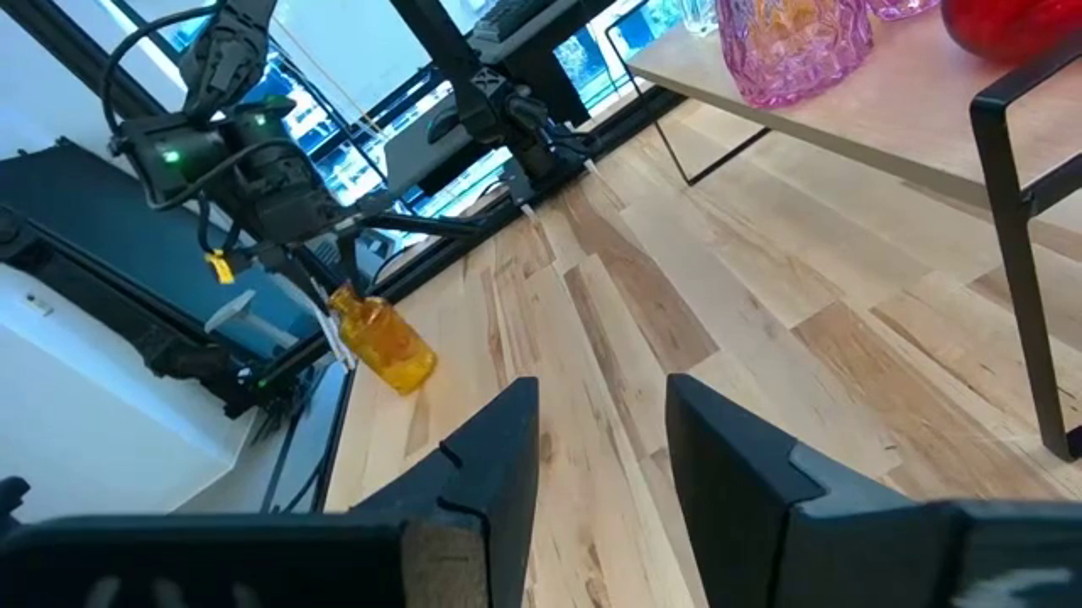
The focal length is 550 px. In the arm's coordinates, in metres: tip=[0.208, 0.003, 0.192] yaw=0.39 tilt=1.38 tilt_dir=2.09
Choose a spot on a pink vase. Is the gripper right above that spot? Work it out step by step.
Pink vase: pixel (795, 41)
Spot straight below the gripper: below the picture
Error right in the picture ≈ 0.110 m
Error up in the picture ≈ 0.211 m
Picture right, in the arm's axes = (cos(yaw), sin(yaw)) = (cos(0.39), sin(0.39)) = (0.925, 0.380)
Picture up, in the arm's axes = (-sin(yaw), cos(yaw)) = (-0.380, 0.925)
Move = error right × picture right + error up × picture up = 0.110 × (0.925, 0.380) + 0.211 × (-0.380, 0.925) = (0.022, 0.237) m
Target = tip + move = (0.208, 0.003) + (0.022, 0.237) = (0.230, 0.240) m
Distance to move = √(0.022² + 0.237²) = 0.238 m
Lined up (within 0.02 m)? 0.238 ≥ 0.02, so no
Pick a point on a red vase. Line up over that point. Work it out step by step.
Red vase: pixel (1005, 31)
Spot straight below the gripper: below the picture
Error right in the picture ≈ 0.154 m
Error up in the picture ≈ 0.137 m
Picture right, in the arm's axes = (cos(yaw), sin(yaw)) = (cos(0.39), sin(0.39)) = (0.925, 0.380)
Picture up, in the arm's axes = (-sin(yaw), cos(yaw)) = (-0.380, 0.925)
Move = error right × picture right + error up × picture up = 0.154 × (0.925, 0.380) + 0.137 × (-0.380, 0.925) = (0.090, 0.185) m
Target = tip + move = (0.208, 0.003) + (0.090, 0.185) = (0.298, 0.188) m
Distance to move = √(0.090² + 0.185²) = 0.206 m
Already lined up (within 0.02 m)? 0.206 ≥ 0.02, so no
